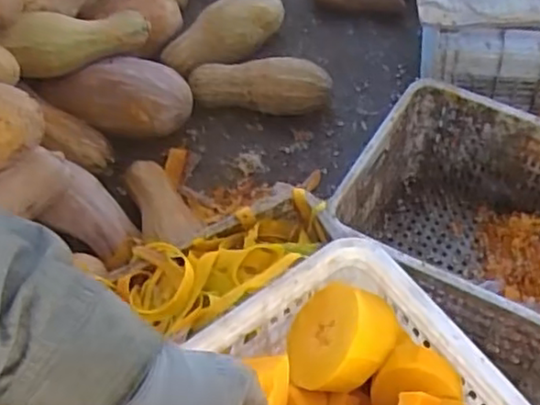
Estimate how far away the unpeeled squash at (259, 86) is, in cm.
148.6
